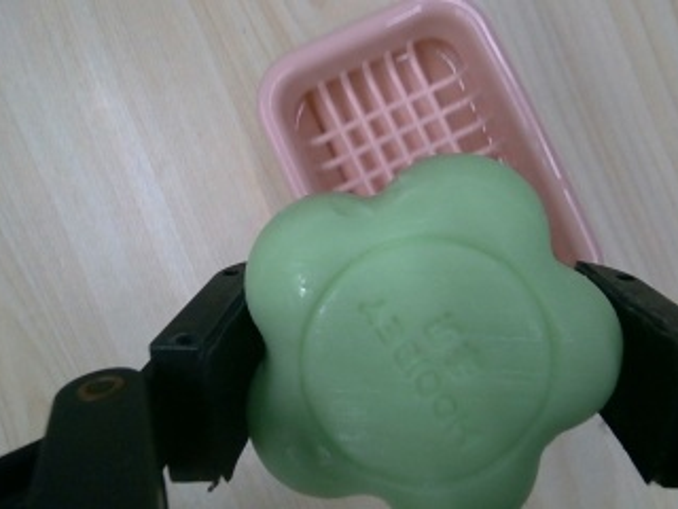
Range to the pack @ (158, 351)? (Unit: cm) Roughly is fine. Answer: I don't see the pack anywhere in the frame.
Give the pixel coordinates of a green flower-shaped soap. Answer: (424, 344)
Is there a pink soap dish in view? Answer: yes
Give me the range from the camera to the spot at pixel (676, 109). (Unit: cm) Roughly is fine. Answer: 17 cm
